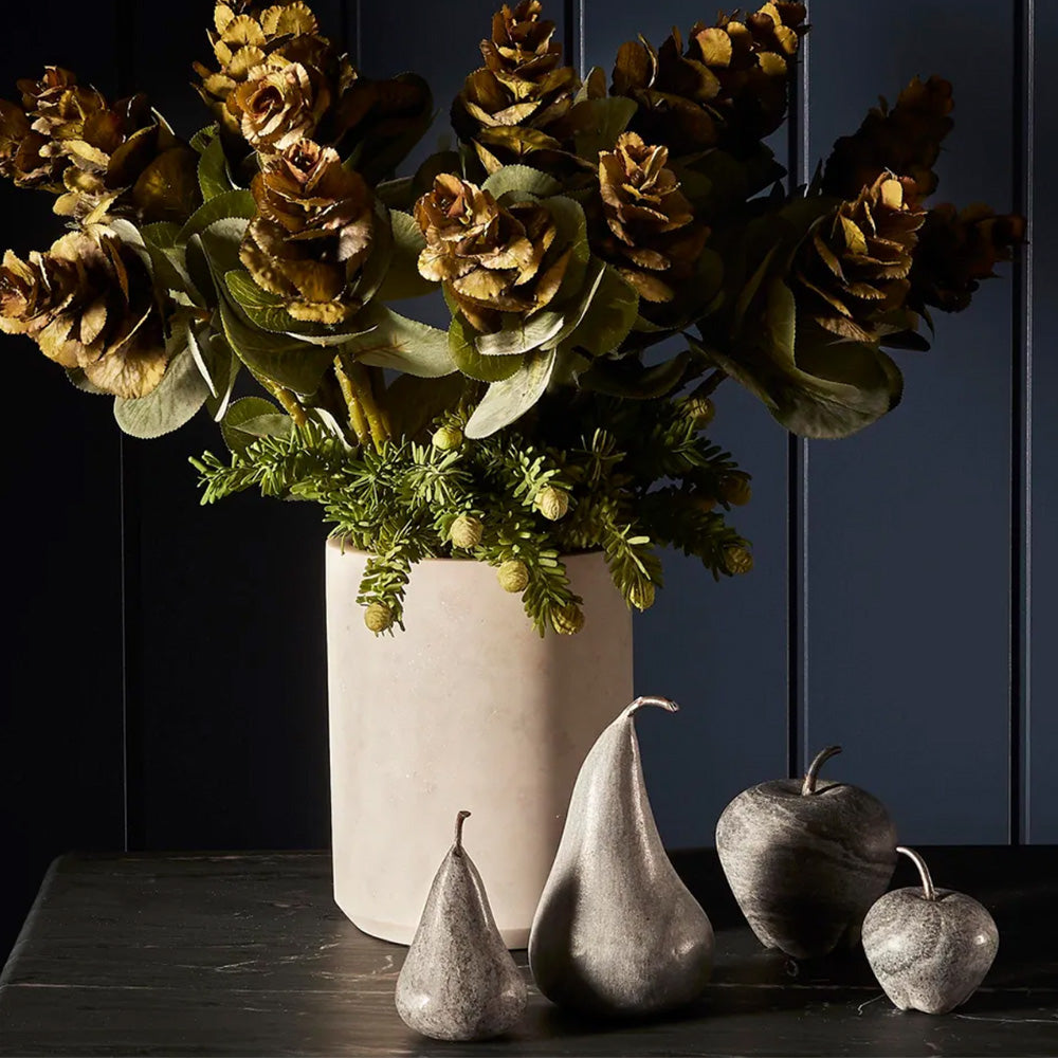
estimated depth of the pine-like foliage (m) ... 1.52
Euclidean distance the pine-like foliage at column 508, row 502 to the large marble apple at column 807, row 860 (m) ... 0.29
which farther the cream stoneware vase at column 462, row 734 vs point column 57, row 578 ... point column 57, row 578
the large marble pear at column 618, row 897 z distance from camera (m) ... 1.46
real distance the large marble pear at column 618, row 897 to the cream stoneware vase at column 462, row 734 (m) ... 0.16
